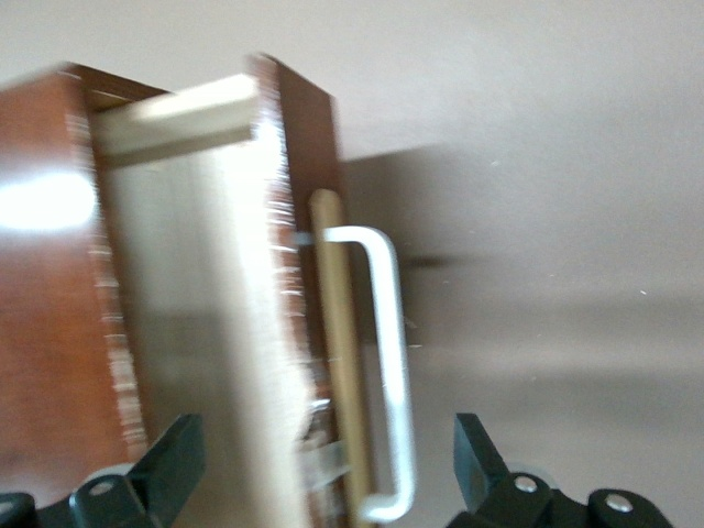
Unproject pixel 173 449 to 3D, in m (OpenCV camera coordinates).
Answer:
(-0.055, 0.055, 0.128)

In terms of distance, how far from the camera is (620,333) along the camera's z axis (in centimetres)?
31.8

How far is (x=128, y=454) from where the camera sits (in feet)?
0.731

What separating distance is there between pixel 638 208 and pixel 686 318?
0.086 meters

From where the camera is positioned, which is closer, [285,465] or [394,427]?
[394,427]

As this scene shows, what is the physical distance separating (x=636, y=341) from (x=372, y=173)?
245 millimetres

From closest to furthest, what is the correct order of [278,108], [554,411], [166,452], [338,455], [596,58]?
[166,452]
[278,108]
[338,455]
[596,58]
[554,411]

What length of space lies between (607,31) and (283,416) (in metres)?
0.340

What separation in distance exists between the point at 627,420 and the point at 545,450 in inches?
2.65

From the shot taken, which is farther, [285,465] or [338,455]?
[285,465]

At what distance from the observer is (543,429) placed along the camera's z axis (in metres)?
0.349

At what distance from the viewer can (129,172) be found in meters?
0.253

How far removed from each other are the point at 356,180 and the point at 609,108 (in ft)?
0.651

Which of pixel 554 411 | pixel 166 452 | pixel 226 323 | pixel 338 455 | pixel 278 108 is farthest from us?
pixel 554 411

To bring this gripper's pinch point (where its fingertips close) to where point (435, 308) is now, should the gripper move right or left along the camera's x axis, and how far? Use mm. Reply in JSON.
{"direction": "right", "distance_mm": 79}

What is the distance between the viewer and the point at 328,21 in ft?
1.201

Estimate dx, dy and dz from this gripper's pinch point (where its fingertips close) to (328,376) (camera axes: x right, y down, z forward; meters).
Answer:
(-0.003, -0.008, 0.052)

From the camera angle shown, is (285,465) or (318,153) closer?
(318,153)

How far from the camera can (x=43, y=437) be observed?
0.817 feet

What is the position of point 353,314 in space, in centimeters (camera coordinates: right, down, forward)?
(-0.1, 2.4, 22.8)

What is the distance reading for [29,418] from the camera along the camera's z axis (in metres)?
0.252

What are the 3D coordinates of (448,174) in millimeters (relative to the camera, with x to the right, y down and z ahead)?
(76, -77, 347)

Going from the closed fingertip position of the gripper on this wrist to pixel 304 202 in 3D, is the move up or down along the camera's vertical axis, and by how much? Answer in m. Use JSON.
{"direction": "up", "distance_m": 0.094}

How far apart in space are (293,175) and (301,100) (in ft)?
0.135

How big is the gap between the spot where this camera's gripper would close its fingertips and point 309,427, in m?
0.048

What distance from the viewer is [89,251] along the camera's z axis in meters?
0.212

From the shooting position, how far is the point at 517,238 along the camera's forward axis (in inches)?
13.18
